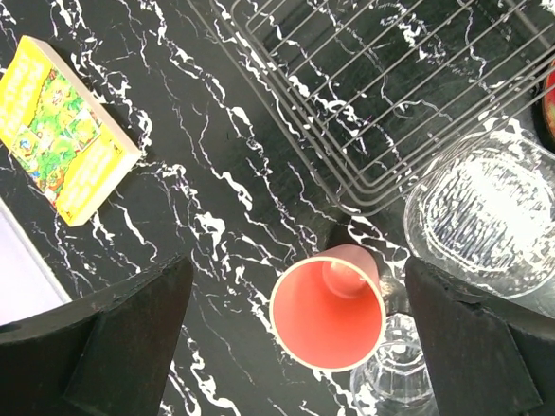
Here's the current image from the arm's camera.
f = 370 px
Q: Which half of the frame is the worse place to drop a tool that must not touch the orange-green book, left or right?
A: left
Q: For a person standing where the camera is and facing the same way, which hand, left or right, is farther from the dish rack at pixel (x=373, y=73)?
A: left
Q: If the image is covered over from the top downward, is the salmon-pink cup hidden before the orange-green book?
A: no
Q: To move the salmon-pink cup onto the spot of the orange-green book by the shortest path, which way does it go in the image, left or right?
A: left
